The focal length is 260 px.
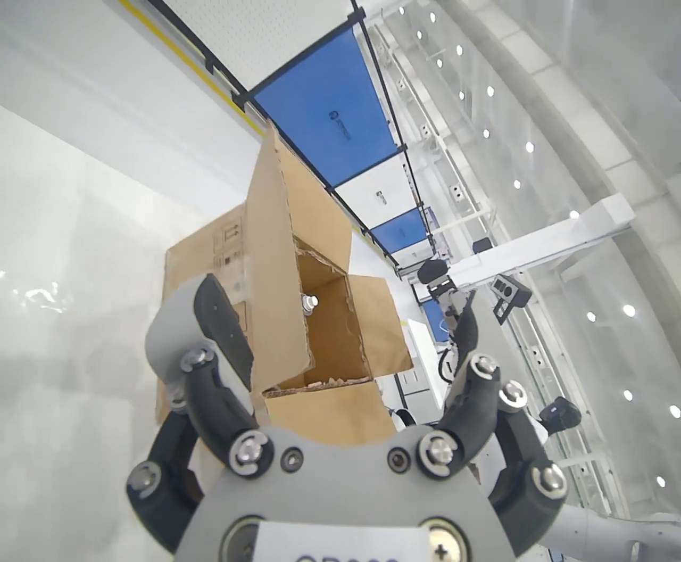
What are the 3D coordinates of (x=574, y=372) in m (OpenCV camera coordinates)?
(5.574, 2.236, 5.890)

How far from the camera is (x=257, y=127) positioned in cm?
221.0

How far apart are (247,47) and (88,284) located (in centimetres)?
226.4

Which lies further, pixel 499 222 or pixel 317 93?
pixel 499 222

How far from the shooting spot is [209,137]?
1.572 metres

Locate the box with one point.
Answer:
[276,257]

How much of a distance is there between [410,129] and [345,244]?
7318 mm

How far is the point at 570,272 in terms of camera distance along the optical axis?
249.08 inches

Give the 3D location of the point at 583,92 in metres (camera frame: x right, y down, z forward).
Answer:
(5.080, -4.051, 4.881)

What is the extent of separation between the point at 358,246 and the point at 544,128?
18.217ft

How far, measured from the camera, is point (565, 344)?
6098 mm

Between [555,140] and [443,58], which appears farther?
[443,58]

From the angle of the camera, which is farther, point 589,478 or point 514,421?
point 589,478

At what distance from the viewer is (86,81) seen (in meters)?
0.930

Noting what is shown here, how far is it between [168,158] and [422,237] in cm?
460.6

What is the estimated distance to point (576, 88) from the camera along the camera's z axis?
16.223 ft

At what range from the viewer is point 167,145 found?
4.051 feet

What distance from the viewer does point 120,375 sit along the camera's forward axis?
267 mm
